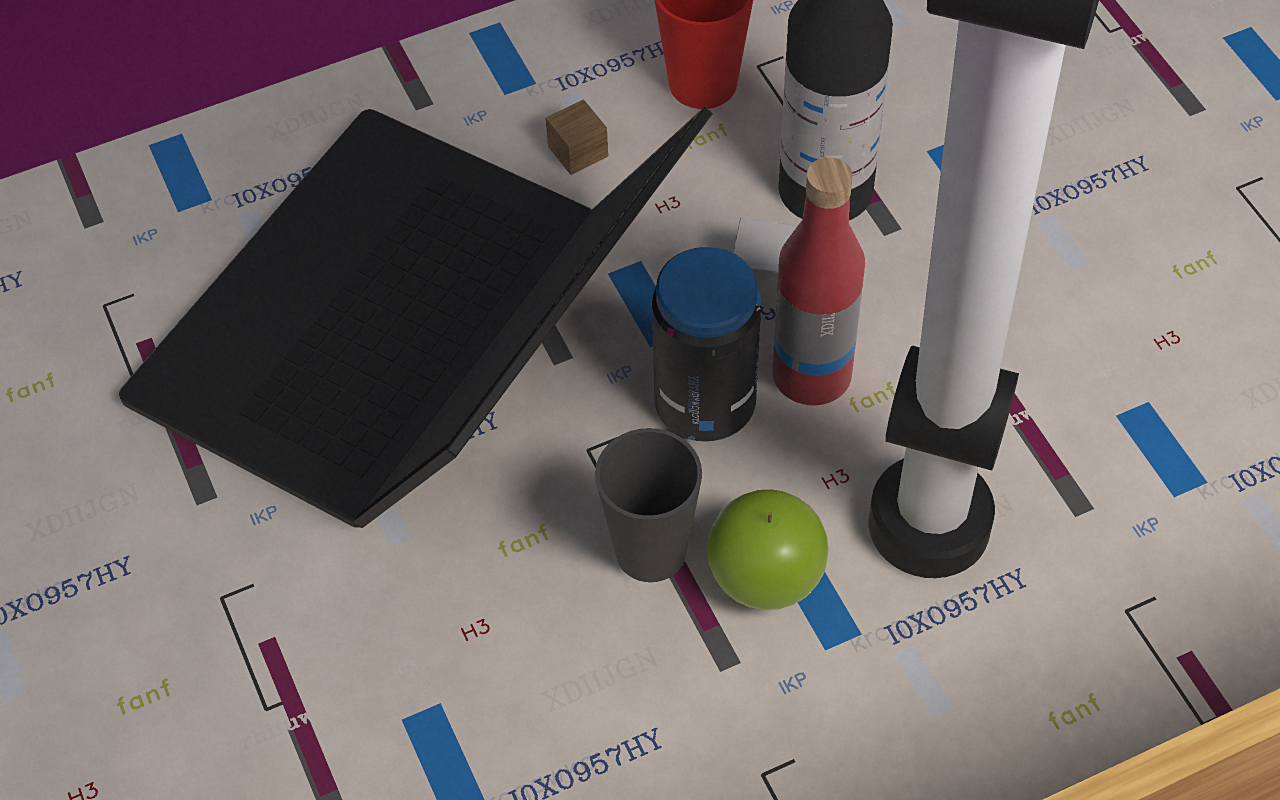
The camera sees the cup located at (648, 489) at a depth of 146 centimetres.
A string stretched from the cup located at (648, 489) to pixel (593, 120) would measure 35 centimetres.
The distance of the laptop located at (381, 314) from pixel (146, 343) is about 18 centimetres.
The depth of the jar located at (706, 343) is 142 centimetres.
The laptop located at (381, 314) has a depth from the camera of 158 centimetres.
